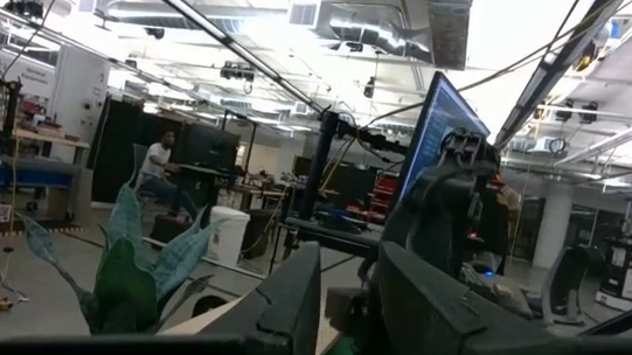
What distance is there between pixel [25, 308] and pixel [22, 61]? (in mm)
3972 millimetres

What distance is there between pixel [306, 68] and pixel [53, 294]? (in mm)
4113 millimetres

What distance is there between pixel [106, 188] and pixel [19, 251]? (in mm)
2040 millimetres

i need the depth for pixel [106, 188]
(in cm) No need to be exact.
517 centimetres

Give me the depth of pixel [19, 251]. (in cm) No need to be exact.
321 centimetres

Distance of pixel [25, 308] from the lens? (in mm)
2277 millimetres

